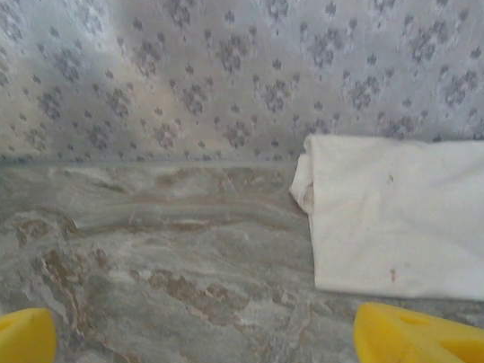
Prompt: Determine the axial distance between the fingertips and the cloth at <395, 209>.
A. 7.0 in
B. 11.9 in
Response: B

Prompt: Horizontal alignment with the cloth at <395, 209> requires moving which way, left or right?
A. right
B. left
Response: A

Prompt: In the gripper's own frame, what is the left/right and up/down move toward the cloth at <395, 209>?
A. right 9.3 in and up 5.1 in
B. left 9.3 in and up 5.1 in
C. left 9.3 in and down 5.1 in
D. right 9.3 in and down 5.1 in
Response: D

